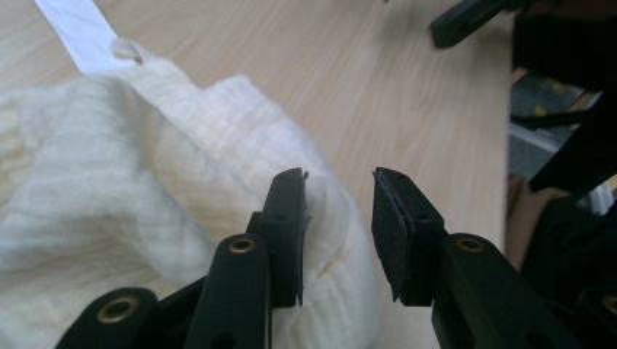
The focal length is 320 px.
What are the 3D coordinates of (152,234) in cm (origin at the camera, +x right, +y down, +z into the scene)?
(-4.3, 1.7, 8.7)

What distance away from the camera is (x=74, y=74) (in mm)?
180

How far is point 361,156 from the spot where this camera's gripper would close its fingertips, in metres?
0.083

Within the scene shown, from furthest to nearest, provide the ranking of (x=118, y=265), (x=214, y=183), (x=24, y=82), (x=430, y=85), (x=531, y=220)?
(x=531, y=220)
(x=430, y=85)
(x=24, y=82)
(x=214, y=183)
(x=118, y=265)

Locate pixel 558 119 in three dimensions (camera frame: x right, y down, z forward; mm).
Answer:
(980, -216, 1231)

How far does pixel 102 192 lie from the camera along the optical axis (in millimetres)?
85

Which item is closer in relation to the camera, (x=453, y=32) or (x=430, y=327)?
(x=430, y=327)

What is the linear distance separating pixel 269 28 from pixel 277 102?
0.241 ft

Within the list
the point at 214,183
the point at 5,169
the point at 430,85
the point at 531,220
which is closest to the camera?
the point at 214,183

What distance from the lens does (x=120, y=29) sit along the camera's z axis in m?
0.205

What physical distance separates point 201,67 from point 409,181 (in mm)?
162

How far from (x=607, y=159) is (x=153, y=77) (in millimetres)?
481

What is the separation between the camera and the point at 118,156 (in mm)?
90

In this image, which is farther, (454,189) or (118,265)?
(454,189)

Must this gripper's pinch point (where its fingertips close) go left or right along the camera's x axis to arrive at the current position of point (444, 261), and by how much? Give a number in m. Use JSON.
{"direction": "right", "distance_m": 0.021}

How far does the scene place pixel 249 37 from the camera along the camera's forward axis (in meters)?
0.226

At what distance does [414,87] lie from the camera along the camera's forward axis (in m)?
0.233

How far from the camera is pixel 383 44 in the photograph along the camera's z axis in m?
0.253

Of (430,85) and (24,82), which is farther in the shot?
(430,85)

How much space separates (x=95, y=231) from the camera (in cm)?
8.9

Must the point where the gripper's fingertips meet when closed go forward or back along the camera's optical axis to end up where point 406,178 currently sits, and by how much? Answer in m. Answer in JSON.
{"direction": "back", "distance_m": 0.017}

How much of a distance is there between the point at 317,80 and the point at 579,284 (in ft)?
0.803

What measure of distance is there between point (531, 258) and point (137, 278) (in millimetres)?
279

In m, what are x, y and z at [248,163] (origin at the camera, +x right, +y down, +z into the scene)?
(-0.031, -0.006, 0.162)

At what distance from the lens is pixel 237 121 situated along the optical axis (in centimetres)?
17.2

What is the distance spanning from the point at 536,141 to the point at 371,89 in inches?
54.71

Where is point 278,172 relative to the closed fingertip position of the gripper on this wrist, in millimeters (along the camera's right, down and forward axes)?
(-25, -9, 46)
